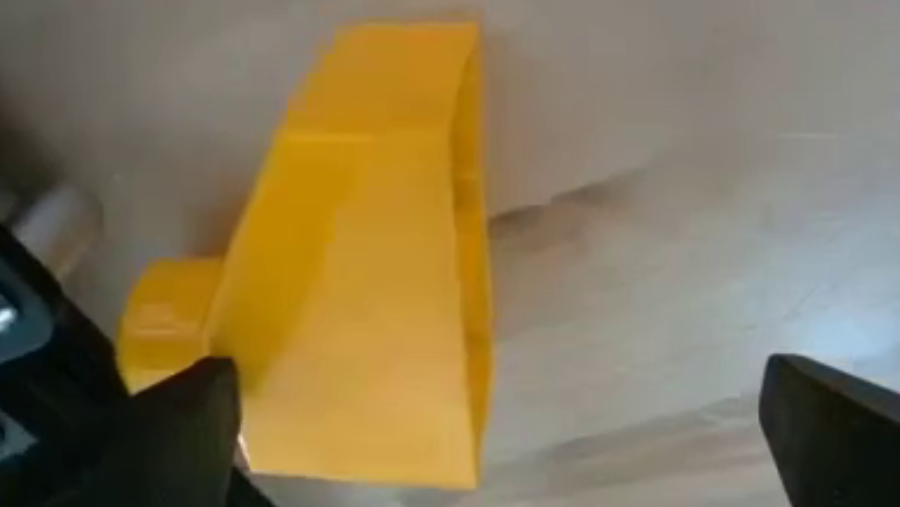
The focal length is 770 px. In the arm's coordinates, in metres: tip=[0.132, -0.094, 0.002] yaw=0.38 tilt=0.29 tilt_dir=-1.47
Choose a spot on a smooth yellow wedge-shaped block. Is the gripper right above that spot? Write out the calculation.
Smooth yellow wedge-shaped block: pixel (373, 303)
Going straight down, the gripper lands at: (515, 280)
Offset right in the picture: about -0.018 m
Offset up in the picture: about 0.020 m (measured in the arm's xy plane; from this camera angle, the point appears below the landing spot)
Picture right, in the arm's axes = (cos(yaw), sin(yaw)) = (cos(0.38), sin(0.38)) = (0.929, 0.371)
Picture up, in the arm's axes = (-sin(yaw), cos(yaw)) = (-0.371, 0.929)
Move = offset right * picture right + offset up * picture up = -0.018 * (0.929, 0.371) + 0.020 * (-0.371, 0.929) = (-0.024, 0.012) m
Goal = tip + move = (0.132, -0.094) + (-0.024, 0.012) = (0.108, -0.082) m
Distance to move = sqrt((-0.024)^2 + 0.012^2) = 0.027 m
Lined up (within 0.02 m)? 0.027 >= 0.02, so no
